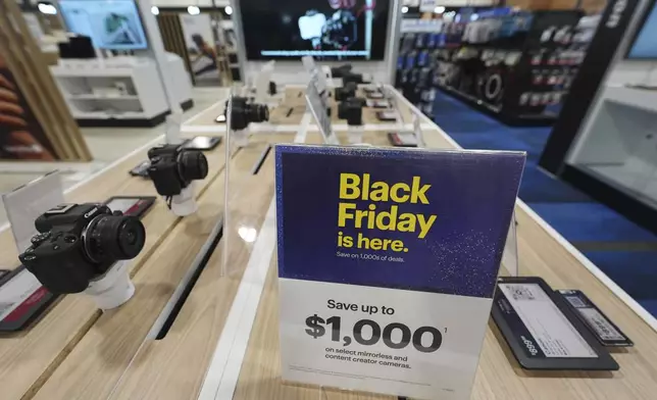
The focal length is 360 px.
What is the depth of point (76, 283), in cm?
34.6
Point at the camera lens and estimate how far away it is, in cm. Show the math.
Position in the image: (114, 238)
Opposite edges: (87, 243), (145, 233)
Size in pixels = sqrt((145 - 87)^2 + (243 - 233)^2) = 59 px
Actual size ≈ 6.0 cm
Distance from the camera = focal length * actual size / size in pixels = 360 * 6.0 / 59 = 36.6 cm
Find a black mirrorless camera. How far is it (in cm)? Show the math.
Position in the image: (81, 245)
Opposite edges: (23, 264), (141, 223)
Size in pixels = sqrt((141 - 23)^2 + (264 - 223)^2) = 125 px
Actual size ≈ 12.3 cm
Distance from the camera = focal length * actual size / size in pixels = 360 * 12.3 / 125 = 35.4 cm
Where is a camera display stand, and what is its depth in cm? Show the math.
Position in the image: (112, 287)
Opposite edges: (96, 304), (128, 261)
Size in pixels = sqrt((128 - 96)^2 + (304 - 261)^2) = 54 px
Actual size ≈ 6.1 cm
Distance from the camera = focal length * actual size / size in pixels = 360 * 6.1 / 54 = 40.7 cm
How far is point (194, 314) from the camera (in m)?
0.415
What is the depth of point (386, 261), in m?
0.292
